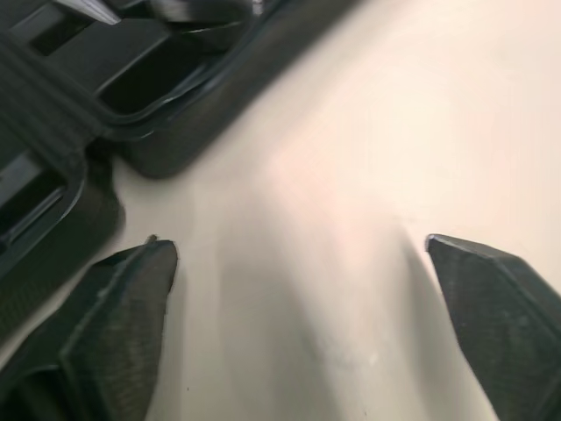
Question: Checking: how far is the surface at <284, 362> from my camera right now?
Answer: Around 10 centimetres

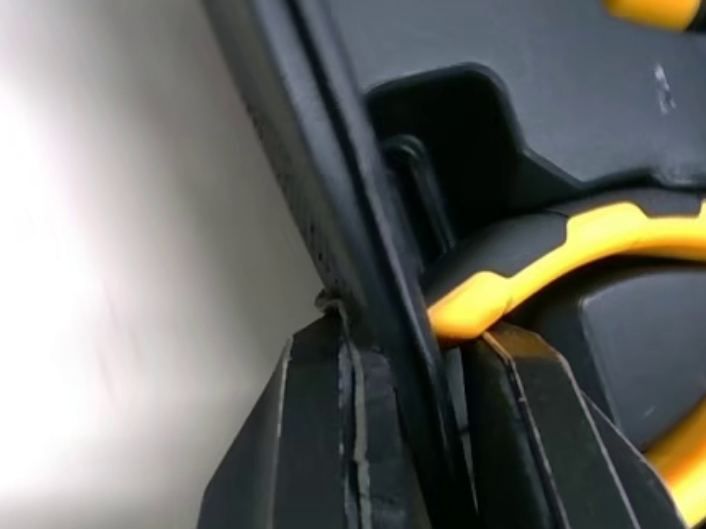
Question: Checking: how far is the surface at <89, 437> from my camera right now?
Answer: Around 9 centimetres

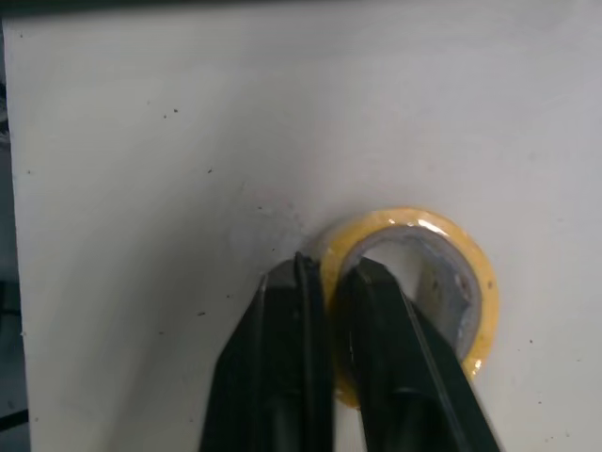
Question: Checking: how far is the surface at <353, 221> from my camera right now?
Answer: Around 10 centimetres

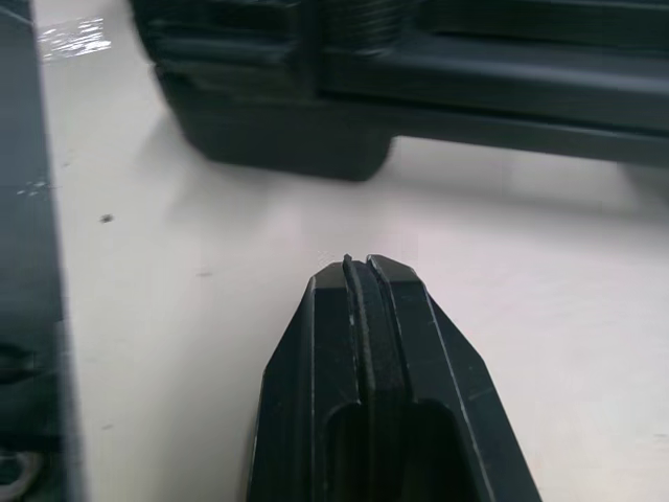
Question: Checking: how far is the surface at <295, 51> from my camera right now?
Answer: Around 9 centimetres

